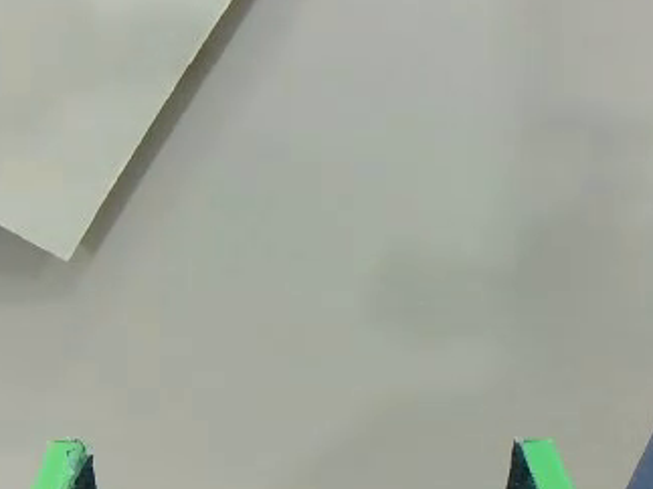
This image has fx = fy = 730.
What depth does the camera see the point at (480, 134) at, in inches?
16.7

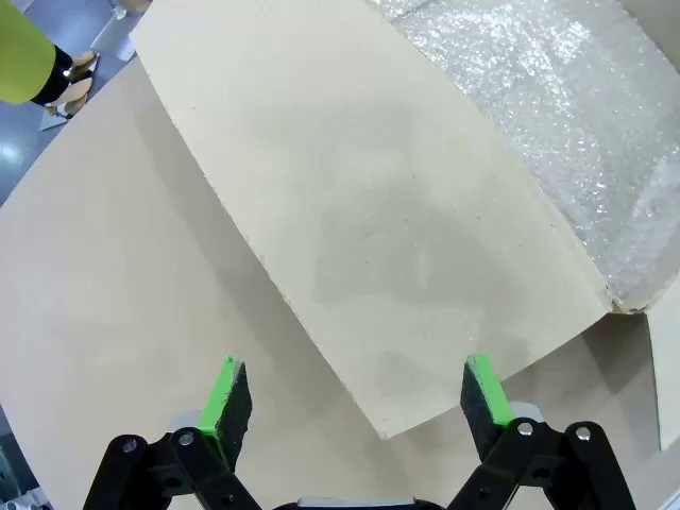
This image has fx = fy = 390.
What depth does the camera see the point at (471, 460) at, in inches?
8.8

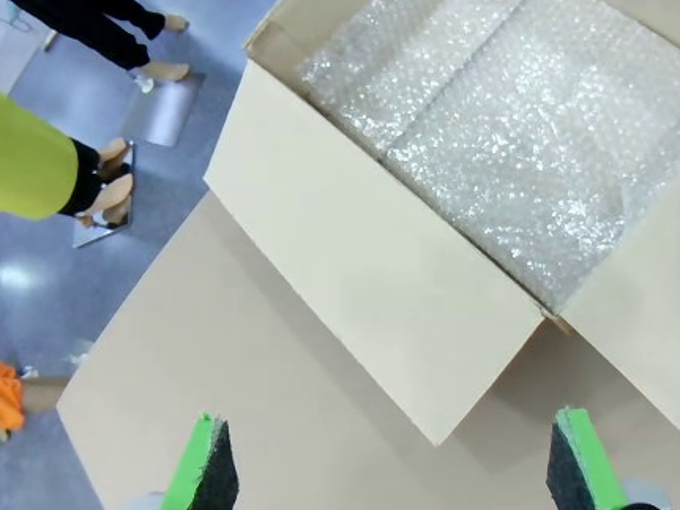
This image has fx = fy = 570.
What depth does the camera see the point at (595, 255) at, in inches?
15.5

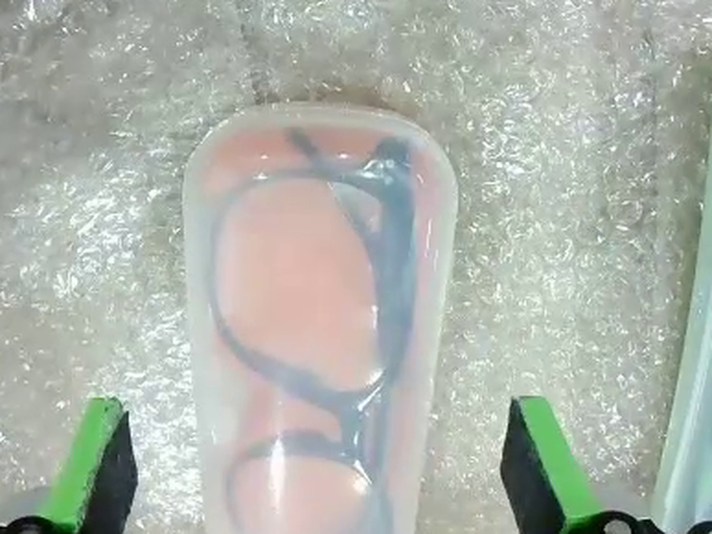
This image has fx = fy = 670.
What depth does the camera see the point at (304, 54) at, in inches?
5.9

